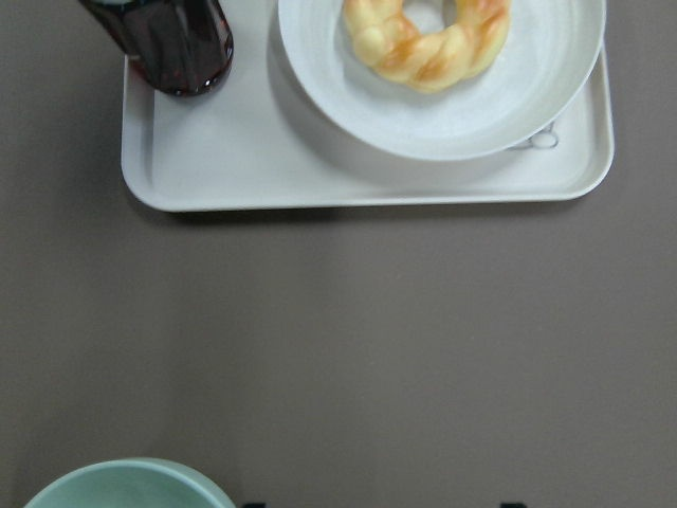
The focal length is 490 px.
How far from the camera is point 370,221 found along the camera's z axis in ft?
1.02

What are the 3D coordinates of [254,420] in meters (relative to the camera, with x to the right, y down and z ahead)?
(-0.052, 0.102, 0.296)

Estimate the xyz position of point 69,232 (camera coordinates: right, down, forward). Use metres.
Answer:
(-0.173, -0.013, 0.313)

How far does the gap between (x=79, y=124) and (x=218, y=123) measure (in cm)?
9.2

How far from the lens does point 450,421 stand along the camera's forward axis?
0.29 m

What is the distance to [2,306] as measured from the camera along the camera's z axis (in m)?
0.31

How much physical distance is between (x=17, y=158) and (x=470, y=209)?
0.30 meters

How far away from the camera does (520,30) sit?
0.32m

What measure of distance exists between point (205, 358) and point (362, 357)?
0.316 ft

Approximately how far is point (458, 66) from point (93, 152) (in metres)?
0.24

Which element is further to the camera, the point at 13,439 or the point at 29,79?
the point at 29,79

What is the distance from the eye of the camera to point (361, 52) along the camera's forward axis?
304mm

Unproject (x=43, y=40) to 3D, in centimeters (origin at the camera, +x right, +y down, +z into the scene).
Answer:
(-20.1, -14.4, 33.0)

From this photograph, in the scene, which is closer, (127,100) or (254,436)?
(254,436)

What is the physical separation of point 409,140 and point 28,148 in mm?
249

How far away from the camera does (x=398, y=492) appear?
290 mm

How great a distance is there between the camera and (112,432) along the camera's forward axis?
296 mm

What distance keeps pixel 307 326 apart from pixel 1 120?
245mm

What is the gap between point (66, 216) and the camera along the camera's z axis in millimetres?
314

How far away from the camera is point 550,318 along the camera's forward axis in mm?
302
